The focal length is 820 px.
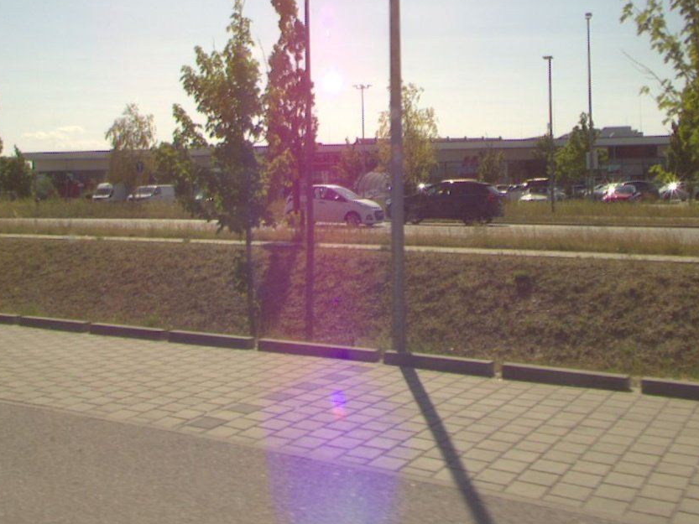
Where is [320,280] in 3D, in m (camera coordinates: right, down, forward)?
(-0.59, 0.34, 16.54)

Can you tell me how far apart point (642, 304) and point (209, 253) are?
948 cm

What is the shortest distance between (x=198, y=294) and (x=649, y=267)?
8.73 metres

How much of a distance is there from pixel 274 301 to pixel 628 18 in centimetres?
861

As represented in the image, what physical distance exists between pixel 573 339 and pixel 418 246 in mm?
7362

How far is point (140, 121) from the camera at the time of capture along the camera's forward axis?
50201 mm

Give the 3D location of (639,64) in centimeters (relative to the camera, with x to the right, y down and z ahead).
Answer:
(391, -256, 1103)

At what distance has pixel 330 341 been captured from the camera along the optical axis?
1490cm

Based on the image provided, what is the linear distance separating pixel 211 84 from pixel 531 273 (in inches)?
253

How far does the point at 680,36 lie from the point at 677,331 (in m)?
4.74

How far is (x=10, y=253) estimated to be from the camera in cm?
2073

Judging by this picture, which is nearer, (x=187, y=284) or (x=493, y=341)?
(x=493, y=341)

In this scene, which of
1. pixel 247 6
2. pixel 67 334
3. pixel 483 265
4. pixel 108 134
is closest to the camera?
pixel 67 334

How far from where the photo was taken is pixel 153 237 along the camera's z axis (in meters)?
23.4

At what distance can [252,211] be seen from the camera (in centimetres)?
1336

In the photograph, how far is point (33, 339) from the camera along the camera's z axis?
28.5ft

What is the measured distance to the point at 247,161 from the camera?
13.3 m

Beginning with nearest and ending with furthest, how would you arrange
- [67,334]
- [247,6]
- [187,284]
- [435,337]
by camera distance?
1. [67,334]
2. [247,6]
3. [435,337]
4. [187,284]

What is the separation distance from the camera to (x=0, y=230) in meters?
26.3

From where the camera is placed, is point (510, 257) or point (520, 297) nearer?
point (520, 297)

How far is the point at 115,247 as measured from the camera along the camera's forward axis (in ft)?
65.4

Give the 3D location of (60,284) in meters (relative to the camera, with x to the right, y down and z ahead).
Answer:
(-6.63, 0.49, 18.82)

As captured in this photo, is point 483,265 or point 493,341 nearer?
point 493,341
